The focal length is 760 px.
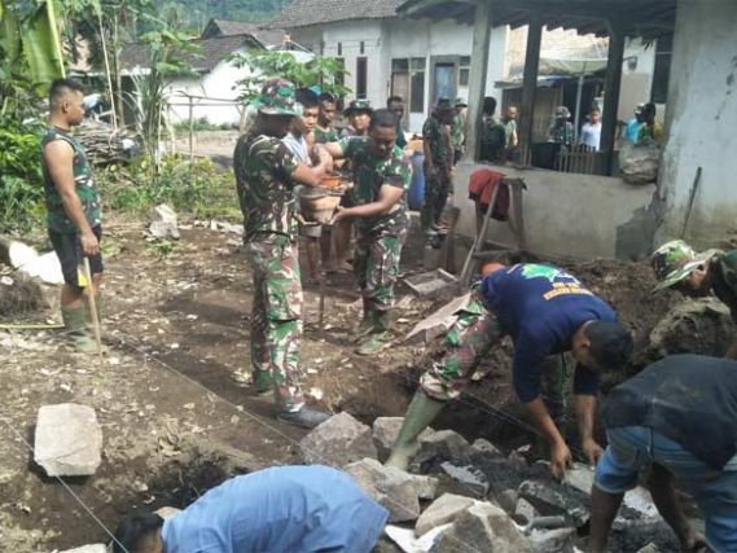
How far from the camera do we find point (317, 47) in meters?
26.3

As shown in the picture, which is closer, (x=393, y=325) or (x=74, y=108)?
(x=74, y=108)

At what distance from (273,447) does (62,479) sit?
1.10 metres

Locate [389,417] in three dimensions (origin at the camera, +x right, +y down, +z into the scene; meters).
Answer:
(0.13, 0.90, 4.82)

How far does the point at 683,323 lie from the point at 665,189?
193 cm

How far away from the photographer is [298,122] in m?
6.86

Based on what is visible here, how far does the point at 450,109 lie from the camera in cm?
956

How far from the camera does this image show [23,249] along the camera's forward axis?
7.05 m

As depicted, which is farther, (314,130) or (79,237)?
(314,130)

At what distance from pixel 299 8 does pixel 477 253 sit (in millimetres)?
21817

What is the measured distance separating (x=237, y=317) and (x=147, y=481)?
2.87 meters

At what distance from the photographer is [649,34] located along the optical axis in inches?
404

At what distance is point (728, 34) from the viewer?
6058mm

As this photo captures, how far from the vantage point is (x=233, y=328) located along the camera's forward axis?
21.2 feet

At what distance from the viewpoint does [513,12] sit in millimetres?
8425

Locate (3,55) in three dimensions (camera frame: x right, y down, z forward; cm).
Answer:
(-424, -257, 887)

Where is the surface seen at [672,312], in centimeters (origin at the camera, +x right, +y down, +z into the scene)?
(208, 25, 514)

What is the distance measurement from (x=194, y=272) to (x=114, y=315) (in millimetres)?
1604

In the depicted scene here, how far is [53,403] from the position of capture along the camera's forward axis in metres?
4.44

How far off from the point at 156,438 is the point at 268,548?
1849 millimetres

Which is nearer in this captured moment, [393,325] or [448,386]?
[448,386]

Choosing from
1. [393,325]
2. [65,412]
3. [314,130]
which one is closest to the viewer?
[65,412]

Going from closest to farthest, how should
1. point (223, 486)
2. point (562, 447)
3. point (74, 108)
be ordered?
point (223, 486) < point (562, 447) < point (74, 108)
